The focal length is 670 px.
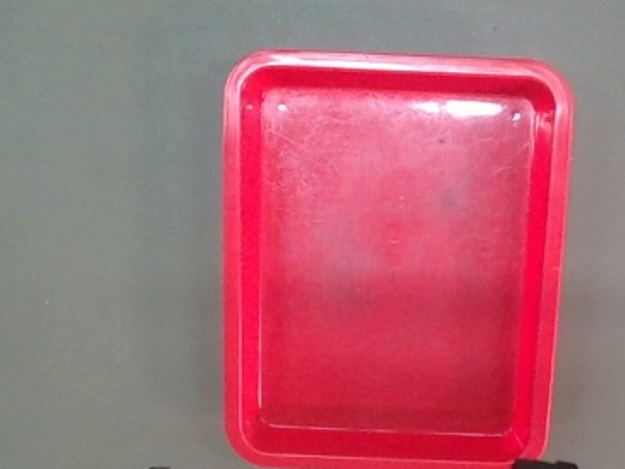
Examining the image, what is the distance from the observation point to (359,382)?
557 millimetres

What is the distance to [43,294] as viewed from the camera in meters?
0.592

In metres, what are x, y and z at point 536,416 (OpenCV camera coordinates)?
(0.182, 0.149, 0.517)

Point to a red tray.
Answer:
[392, 280]

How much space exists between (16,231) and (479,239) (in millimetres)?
385

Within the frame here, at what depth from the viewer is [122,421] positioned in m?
0.595

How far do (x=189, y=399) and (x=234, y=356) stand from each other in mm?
71

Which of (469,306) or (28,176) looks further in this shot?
(28,176)

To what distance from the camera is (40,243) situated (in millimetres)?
587

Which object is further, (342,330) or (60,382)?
(60,382)

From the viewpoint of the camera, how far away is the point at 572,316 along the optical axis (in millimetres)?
527

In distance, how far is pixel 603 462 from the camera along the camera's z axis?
1.759 feet

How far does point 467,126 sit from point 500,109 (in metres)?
0.029

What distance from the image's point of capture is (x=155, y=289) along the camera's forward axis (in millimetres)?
577

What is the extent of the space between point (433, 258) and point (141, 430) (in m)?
0.294

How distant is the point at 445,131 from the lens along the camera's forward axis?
20.69 inches

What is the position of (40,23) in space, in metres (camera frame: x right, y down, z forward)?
(-0.213, -0.166, 0.566)
